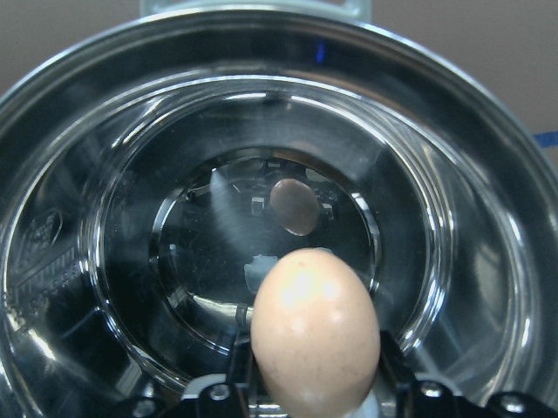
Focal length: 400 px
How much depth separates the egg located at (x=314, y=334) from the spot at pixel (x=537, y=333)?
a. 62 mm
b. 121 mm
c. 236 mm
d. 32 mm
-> d. 32 mm
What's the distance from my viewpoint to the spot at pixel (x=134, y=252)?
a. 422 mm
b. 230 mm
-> b. 230 mm
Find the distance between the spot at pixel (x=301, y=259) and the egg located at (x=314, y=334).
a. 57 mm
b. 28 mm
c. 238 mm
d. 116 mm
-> b. 28 mm
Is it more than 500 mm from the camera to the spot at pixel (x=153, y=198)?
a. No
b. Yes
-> a. No
